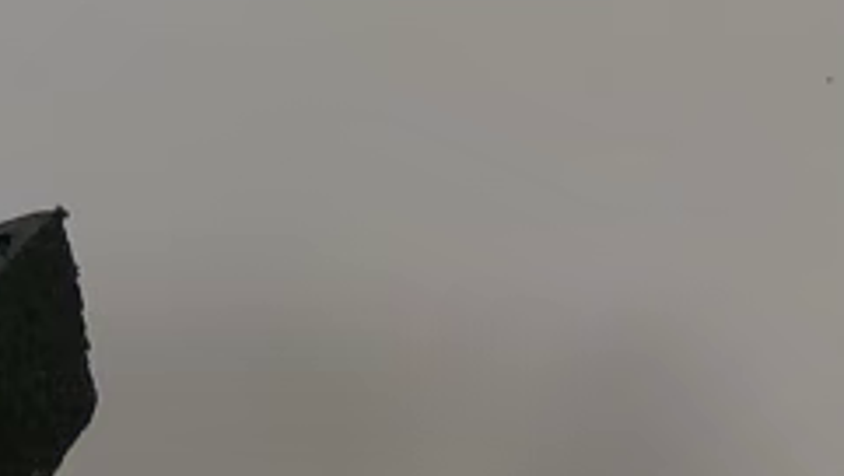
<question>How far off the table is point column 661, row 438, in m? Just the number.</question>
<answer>0.000</answer>
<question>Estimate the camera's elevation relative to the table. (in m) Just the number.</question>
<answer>0.283</answer>
